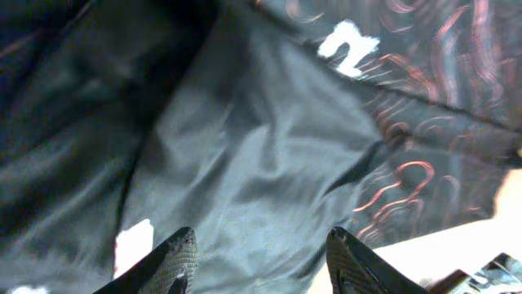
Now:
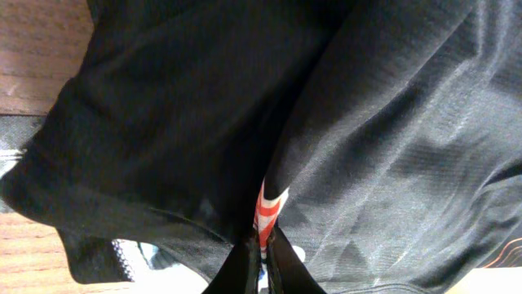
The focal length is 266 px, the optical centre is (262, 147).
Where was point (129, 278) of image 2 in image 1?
out of view
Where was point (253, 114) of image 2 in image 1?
[121, 178]
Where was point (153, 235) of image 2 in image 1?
[51, 279]
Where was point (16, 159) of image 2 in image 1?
out of view
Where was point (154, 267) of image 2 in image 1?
out of view
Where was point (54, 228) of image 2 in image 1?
out of view
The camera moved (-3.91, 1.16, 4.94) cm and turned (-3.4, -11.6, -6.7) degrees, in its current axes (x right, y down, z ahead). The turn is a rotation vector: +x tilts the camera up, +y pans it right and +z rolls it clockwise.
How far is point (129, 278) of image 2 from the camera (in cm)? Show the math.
Same point in image 1: out of view, so can't triangulate
Depth ≈ 10.3 cm
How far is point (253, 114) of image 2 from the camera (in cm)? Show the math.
Same point in image 1: (121, 178)
Lens distortion: small
With the camera's turn undone = (121, 178) rotated by (3.4, 11.6, 6.7) degrees = (183, 148)
Shift in x = 183 − 253 = -70 px
Pixels from centre = 183 − 262 = -79 px
Depth = (focal length × move right − pixels from centre × move ahead) ÷ shift = (266 × (-3.91) − (-79) × 4.94) ÷ (-70) = (-1040.06 − (-390.26)) ÷ (-70) = -649.8 ÷ (-70) = 9.3 cm
